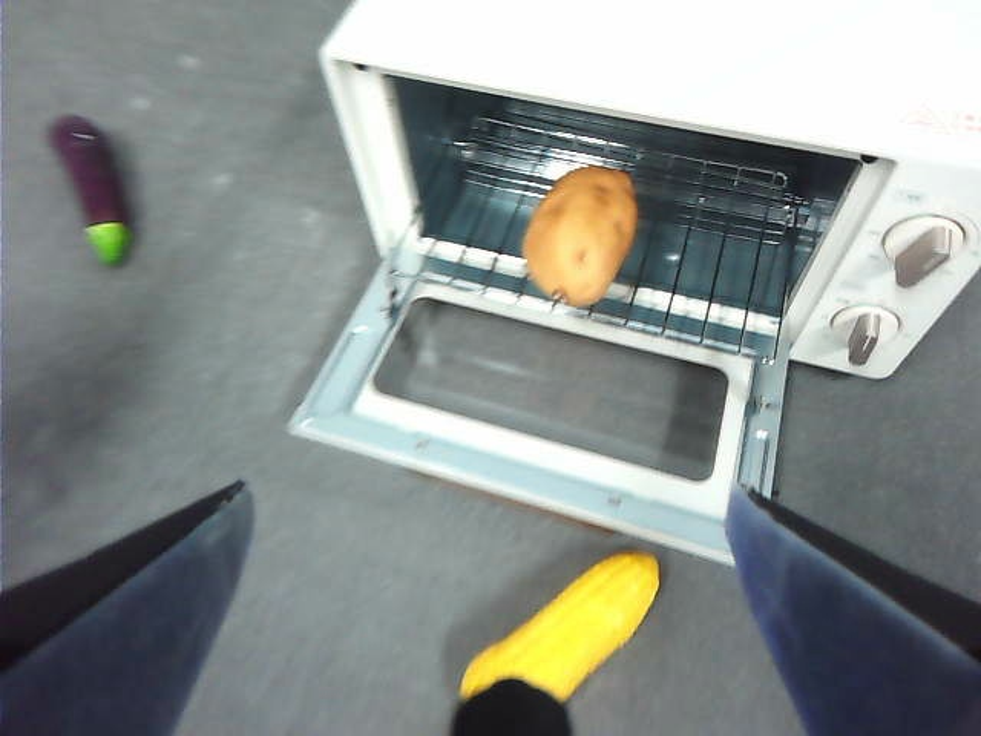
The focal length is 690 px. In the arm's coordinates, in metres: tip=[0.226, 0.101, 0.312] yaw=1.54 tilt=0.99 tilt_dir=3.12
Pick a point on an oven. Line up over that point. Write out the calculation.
Oven: pixel (794, 238)
Where the gripper would land: (500, 715)
Offset right in the image ≈ 0.204 m
Offset up in the image ≈ 0.300 m
Image right, in the arm's axes = (cos(yaw), sin(yaw)) = (cos(1.54), sin(1.54)) = (0.031, 1.000)
Image up, in the arm's axes = (-sin(yaw), cos(yaw)) = (-1.000, 0.031)
Move = offset right × image right + offset up × image up = 0.204 × (0.031, 1.000) + 0.300 × (-1.000, 0.031) = (-0.294, 0.213) m
Goal = tip + move = (0.226, 0.101) + (-0.294, 0.213) = (-0.068, 0.314) m
Length of the move = √((-0.294)² + 0.213²) = 0.363 m
Lined up before moving (within 0.02 m)? 0.363 ≥ 0.02, so no
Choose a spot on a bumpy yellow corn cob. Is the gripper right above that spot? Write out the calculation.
Bumpy yellow corn cob: pixel (590, 620)
Where the gripper would land: (500, 715)
Offset right in the image ≈ 0.049 m
Offset up in the image ≈ 0.047 m
Image right, in the arm's axes = (cos(yaw), sin(yaw)) = (cos(1.54), sin(1.54)) = (0.031, 1.000)
Image up, in the arm's axes = (-sin(yaw), cos(yaw)) = (-1.000, 0.031)
Move = offset right × image right + offset up × image up = 0.049 × (0.031, 1.000) + 0.047 × (-1.000, 0.031) = (-0.045, 0.050) m
Goal = tip + move = (0.226, 0.101) + (-0.045, 0.050) = (0.181, 0.151) m
Length of the move = √((-0.045)² + 0.050²) = 0.067 m
Lined up (within 0.02 m)? 0.067 ≥ 0.02, so no
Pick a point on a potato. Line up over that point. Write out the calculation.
Potato: pixel (584, 223)
Where the gripper would land: (500, 715)
Offset right in the image ≈ 0.046 m
Offset up in the image ≈ 0.238 m
Image right, in the arm's axes = (cos(yaw), sin(yaw)) = (cos(1.54), sin(1.54)) = (0.031, 1.000)
Image up, in the arm's axes = (-sin(yaw), cos(yaw)) = (-1.000, 0.031)
Move = offset right × image right + offset up × image up = 0.046 × (0.031, 1.000) + 0.238 × (-1.000, 0.031) = (-0.237, 0.053) m
Goal = tip + move = (0.226, 0.101) + (-0.237, 0.053) = (-0.011, 0.154) m
Length of the move = √((-0.237)² + 0.053²) = 0.243 m
Lined up before moving (within 0.02 m)? 0.243 ≥ 0.02, so no
